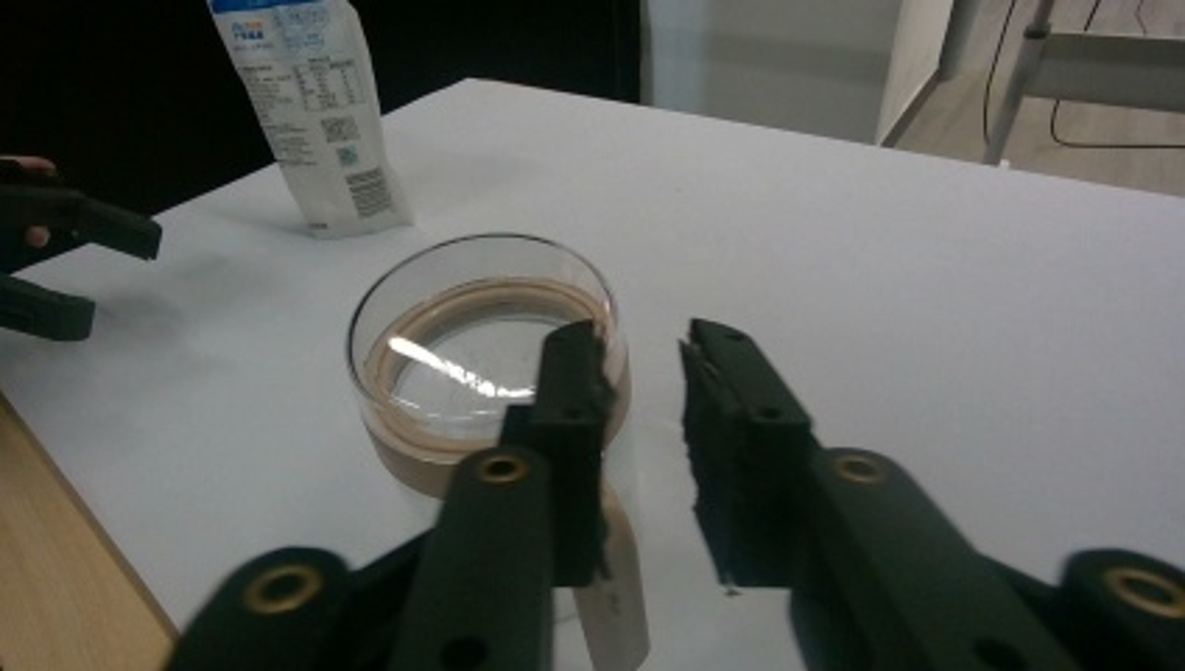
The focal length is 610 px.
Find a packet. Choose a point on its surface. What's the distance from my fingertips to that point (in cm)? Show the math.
Where the fingertips would meet: at (639, 370), depth ≈ 11.2 cm
Packet: at (294, 40), depth ≈ 35.2 cm
Ahead = object depth − fingertip depth = 35.2 − 11.2 = 24.0 cm
Right of the fingertips ≈ -18.2 cm
Down from the fingertips ≈ -17.8 cm
Total distance = √(ahead² + right² + down²) = √(24.0² + (-18.2)² + (-17.8)²) = 35.0 cm
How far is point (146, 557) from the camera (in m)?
0.246
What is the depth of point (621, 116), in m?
0.549
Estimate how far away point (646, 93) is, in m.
1.902
